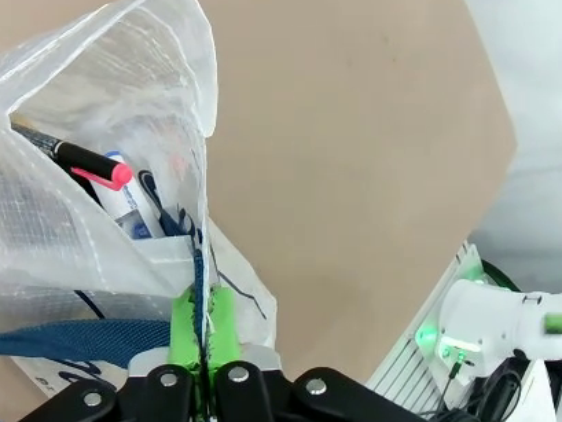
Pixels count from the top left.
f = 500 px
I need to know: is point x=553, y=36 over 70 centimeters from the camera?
Yes.
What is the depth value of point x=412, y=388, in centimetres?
Roughly 79.1 centimeters.
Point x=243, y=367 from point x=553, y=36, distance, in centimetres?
I get 116.7 centimeters.
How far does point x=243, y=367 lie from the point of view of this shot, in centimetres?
About 11.0 centimeters.
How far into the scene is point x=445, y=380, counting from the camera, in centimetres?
Its depth is about 84.2 centimeters.
